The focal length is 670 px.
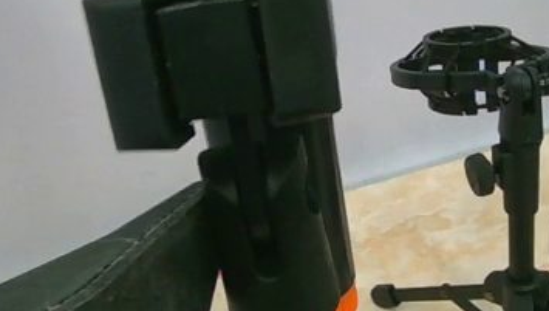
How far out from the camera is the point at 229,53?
105mm

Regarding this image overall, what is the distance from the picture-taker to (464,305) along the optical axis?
1.351ft

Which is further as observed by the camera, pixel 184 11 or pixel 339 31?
pixel 339 31

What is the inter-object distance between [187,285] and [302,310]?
23 millimetres

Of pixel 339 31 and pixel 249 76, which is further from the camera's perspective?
pixel 339 31

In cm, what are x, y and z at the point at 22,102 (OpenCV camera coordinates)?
(-19.2, -4.2, 55.3)

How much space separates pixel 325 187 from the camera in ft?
0.443

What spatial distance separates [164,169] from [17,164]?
0.114 m

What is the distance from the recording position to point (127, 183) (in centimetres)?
60.1

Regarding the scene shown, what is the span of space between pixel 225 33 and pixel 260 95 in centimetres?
1.1

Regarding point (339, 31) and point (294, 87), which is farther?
point (339, 31)

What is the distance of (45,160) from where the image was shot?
0.577 meters

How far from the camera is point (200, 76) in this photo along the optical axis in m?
0.107

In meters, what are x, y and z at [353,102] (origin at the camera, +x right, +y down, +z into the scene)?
(0.074, -0.049, 0.615)

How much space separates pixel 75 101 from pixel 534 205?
375 millimetres

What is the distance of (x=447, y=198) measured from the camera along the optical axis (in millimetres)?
567

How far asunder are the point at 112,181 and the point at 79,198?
0.097 ft

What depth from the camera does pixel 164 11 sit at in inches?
4.16

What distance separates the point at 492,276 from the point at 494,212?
0.167 metres

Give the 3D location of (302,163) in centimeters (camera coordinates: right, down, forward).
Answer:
(0.6, 0.1, 12.6)

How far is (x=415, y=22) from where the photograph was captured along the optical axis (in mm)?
593
